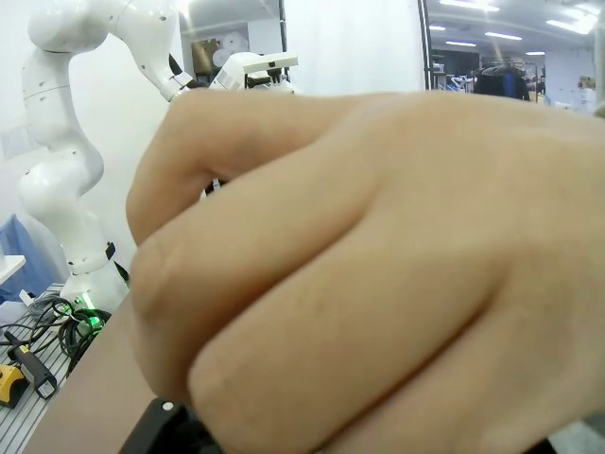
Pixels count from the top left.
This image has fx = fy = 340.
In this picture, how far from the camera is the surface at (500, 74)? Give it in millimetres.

Roughly 3511 millimetres

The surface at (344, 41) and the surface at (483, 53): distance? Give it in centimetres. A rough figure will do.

Roughly 352 centimetres

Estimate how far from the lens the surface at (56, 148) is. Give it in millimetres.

Roughly 594 millimetres

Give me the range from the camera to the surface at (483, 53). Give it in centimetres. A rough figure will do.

Roughly 387 centimetres

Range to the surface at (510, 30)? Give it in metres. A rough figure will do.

Roughly 3.63 metres

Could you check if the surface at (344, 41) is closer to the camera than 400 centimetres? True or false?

True

